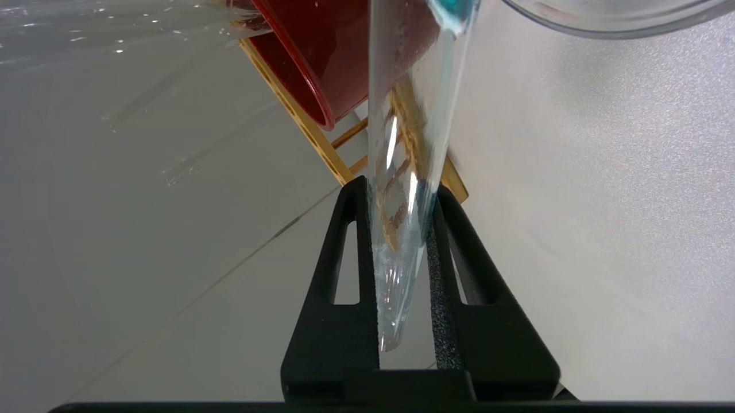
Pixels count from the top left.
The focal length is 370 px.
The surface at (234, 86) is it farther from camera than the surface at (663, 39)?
yep
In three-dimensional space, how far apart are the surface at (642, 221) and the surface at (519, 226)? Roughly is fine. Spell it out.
thirteen centimetres
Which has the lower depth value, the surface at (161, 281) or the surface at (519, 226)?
the surface at (519, 226)
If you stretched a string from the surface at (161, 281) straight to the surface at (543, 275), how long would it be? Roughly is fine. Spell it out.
forty-nine centimetres
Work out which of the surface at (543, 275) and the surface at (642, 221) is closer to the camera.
the surface at (642, 221)
